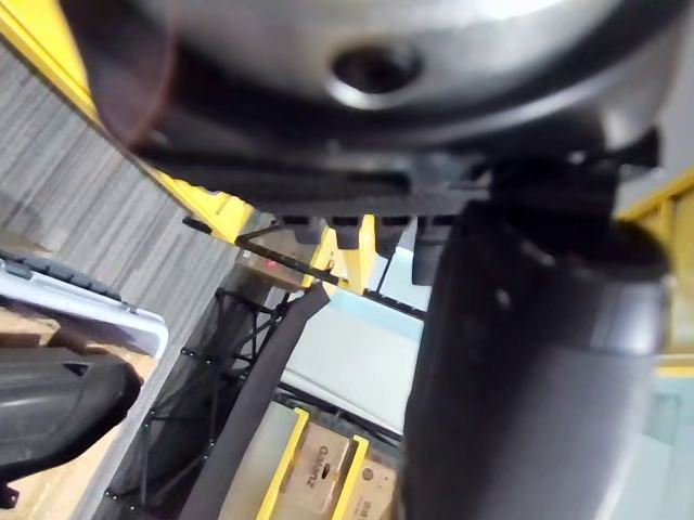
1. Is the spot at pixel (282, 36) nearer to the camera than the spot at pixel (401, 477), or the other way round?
The spot at pixel (282, 36).
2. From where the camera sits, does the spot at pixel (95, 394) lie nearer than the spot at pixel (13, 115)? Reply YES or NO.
YES.
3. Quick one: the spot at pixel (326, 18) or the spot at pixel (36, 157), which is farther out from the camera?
The spot at pixel (36, 157).
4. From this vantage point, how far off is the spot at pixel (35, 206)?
0.763 metres.
